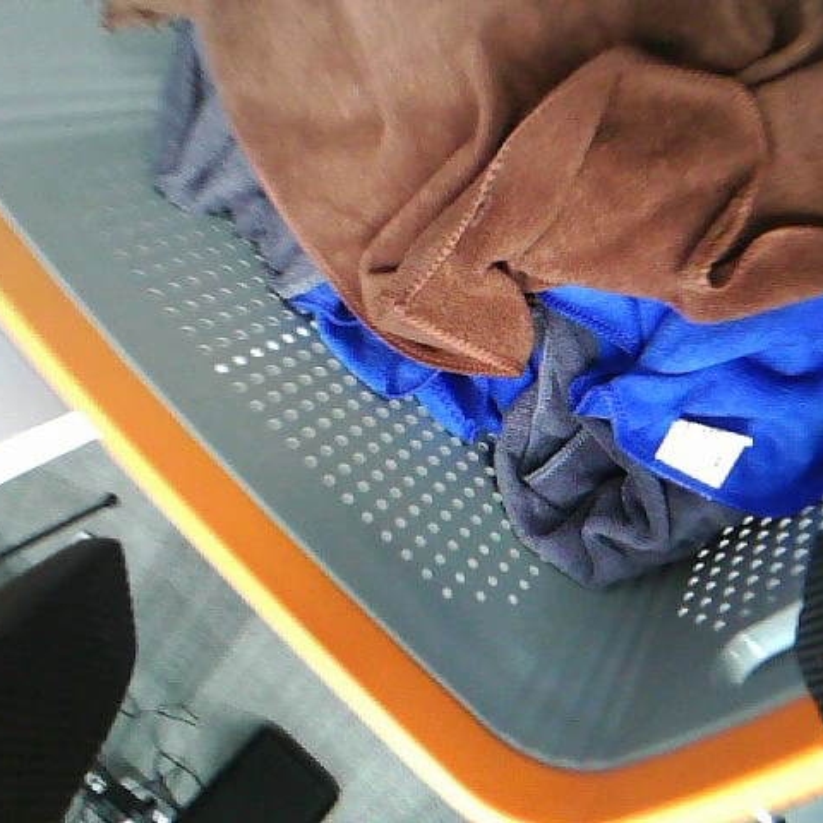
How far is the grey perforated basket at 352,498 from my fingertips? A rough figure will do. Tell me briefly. 8 inches away.
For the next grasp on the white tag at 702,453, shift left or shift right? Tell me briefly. Right, as far as I can tell.
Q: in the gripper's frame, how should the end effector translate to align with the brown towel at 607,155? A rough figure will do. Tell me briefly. The offset is 2 inches right and 2 inches up.
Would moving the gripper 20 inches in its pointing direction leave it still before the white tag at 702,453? No.
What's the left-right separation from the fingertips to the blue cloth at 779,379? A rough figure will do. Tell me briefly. Looks like 5 inches right.
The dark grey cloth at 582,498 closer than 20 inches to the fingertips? Yes.
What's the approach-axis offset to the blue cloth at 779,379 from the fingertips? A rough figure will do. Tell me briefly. Something like 7 inches.
